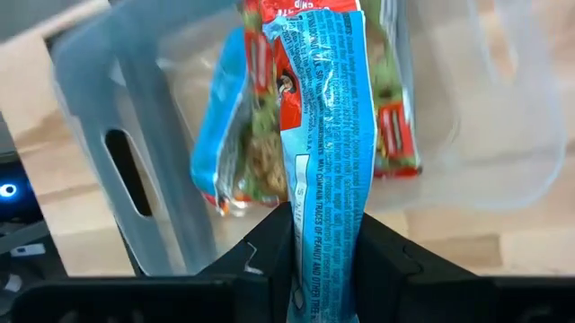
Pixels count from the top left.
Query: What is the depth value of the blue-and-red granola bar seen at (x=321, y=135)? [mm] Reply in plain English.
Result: The estimated depth of the blue-and-red granola bar seen at (x=321, y=135) from the camera is 80 mm.
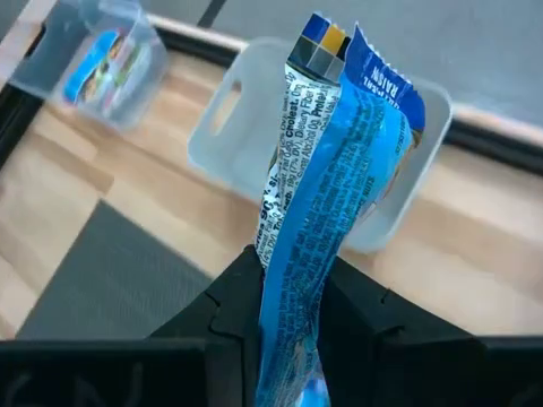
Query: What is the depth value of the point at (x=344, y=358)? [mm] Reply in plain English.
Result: The estimated depth of the point at (x=344, y=358) from the camera is 77 mm.
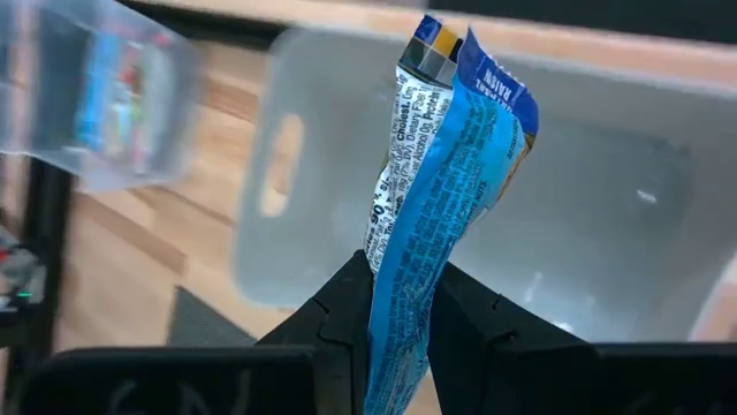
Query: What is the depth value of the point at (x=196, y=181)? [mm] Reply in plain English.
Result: The estimated depth of the point at (x=196, y=181) from the camera is 326 mm.
